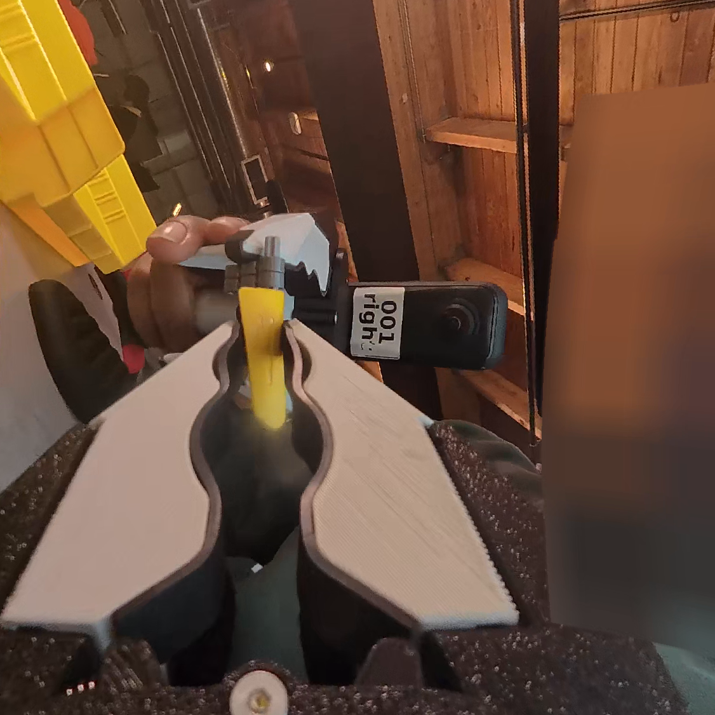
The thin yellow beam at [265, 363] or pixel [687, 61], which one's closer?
the thin yellow beam at [265, 363]
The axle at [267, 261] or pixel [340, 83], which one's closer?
the axle at [267, 261]
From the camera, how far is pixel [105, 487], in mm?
75 mm
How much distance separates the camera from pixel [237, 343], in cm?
12.2 cm
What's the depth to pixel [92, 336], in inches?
14.1 in
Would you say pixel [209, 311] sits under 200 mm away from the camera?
no
